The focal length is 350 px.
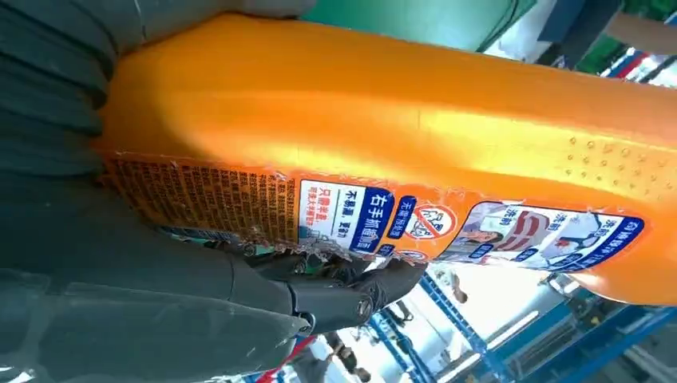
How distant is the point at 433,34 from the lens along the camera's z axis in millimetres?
511

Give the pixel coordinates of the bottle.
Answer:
(384,128)

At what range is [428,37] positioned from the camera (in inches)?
20.12

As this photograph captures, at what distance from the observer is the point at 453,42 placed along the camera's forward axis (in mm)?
576
